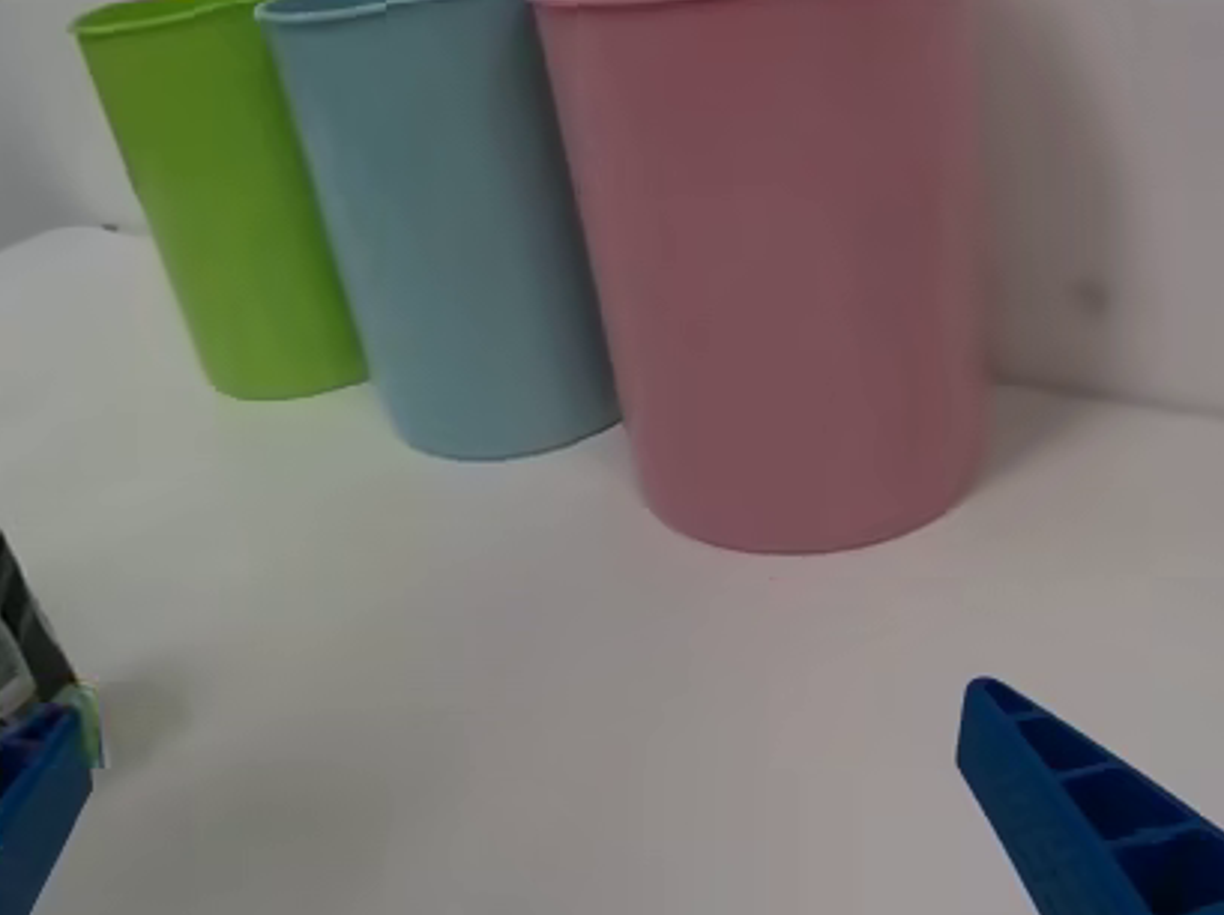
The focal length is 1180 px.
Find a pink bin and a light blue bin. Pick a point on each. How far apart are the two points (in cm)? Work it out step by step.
Pink bin: at (776, 177), depth ≈ 39.1 cm
Light blue bin: at (426, 124), depth ≈ 49.7 cm
Gap across the image ≈ 13.1 cm
Depth gap = 49.7 - 39.1 = 10.6 cm
Straight-line distance = √(gap across the image² + depth gap²) = √(13.1² + 10.6²) = 16.9 cm
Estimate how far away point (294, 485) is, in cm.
59.9
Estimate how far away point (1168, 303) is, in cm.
48.3
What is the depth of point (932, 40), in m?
0.383
